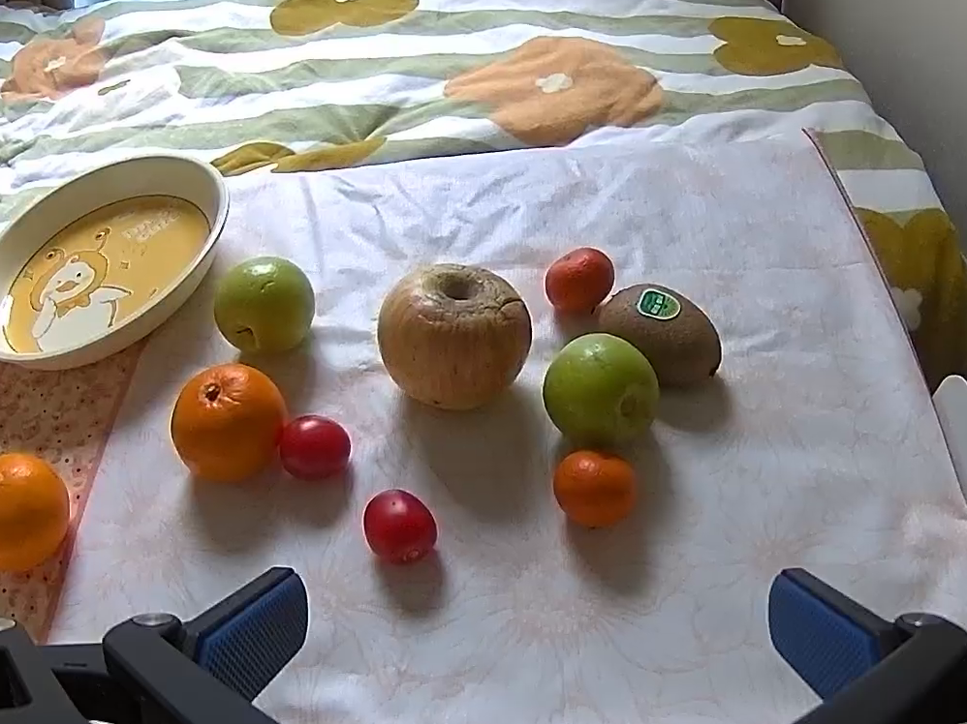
Viewing this photo upside down, on which side of the red fruit at (396, 524) does the kiwi appear: right or left? Left
Is a leftward sweep from the image centre the one that risks meeting the kiwi? No
Tearing strips off a print of this image starting at its top, which of the red fruit at (396, 524) or the kiwi is torn away first? The kiwi
Which of the kiwi or the red fruit at (396, 524) leaves more empty space between itself and the bottom of the image? The kiwi
